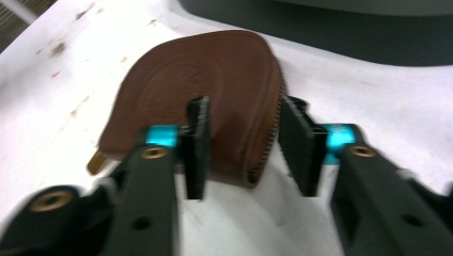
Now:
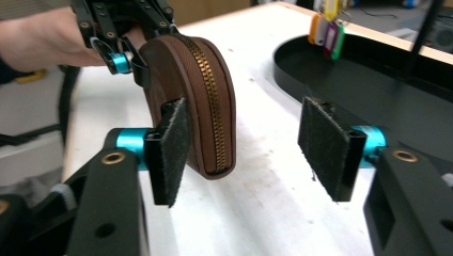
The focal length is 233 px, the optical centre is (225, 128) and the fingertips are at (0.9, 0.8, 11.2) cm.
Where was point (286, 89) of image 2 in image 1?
[201, 12]
